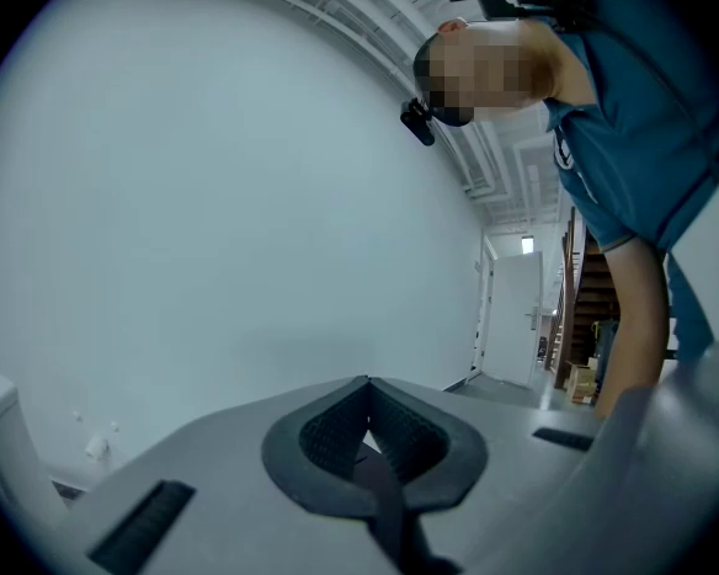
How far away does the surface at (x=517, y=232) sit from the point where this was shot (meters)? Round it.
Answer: 2.43 m.
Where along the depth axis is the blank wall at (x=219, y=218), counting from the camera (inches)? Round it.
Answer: Somewhere near 19 in.
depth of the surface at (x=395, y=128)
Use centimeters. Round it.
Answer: 99 cm or so.
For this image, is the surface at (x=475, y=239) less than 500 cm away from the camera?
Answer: yes
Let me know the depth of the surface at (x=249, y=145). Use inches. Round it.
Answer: Looks like 20 in.
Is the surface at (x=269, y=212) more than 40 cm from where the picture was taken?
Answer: yes
